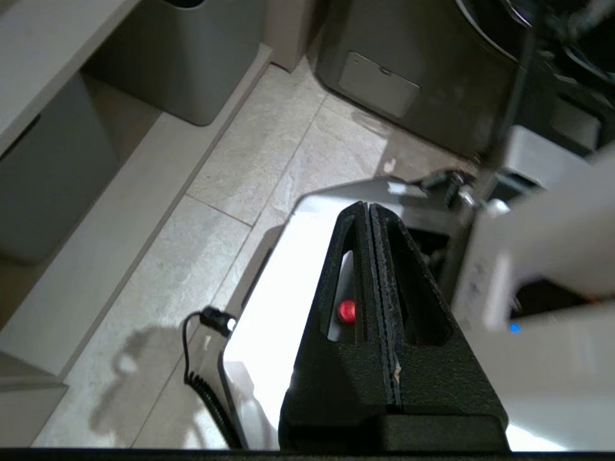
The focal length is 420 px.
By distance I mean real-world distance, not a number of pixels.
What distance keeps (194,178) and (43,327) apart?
353mm

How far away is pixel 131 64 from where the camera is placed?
67.2 centimetres

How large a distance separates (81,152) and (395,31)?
0.525m

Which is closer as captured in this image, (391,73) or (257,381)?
(257,381)

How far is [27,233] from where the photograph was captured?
1.921 ft

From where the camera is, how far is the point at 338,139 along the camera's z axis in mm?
922

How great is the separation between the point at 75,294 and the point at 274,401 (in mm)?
400

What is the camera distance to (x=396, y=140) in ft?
3.051

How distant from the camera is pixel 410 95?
2.595ft

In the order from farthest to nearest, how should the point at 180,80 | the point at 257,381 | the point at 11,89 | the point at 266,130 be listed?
the point at 266,130 → the point at 180,80 → the point at 257,381 → the point at 11,89

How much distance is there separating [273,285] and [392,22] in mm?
472

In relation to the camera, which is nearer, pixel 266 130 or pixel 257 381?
pixel 257 381

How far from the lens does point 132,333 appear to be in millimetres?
716

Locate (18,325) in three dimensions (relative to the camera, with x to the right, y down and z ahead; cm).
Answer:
(-43.9, 14.5, 65.4)

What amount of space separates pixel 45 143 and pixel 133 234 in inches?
9.47

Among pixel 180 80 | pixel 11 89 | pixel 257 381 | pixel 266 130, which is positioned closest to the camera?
pixel 11 89

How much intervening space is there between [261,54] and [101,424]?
0.746m

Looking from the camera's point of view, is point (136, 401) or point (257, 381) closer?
point (257, 381)

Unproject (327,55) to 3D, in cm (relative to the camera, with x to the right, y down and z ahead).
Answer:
(3.9, -34.3, 81.7)

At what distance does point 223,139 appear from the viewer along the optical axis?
2.840 ft

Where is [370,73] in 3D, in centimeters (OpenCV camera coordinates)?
(12.1, -30.1, 79.3)

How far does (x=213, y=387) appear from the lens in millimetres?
710

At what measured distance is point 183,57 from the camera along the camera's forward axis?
1.971 ft
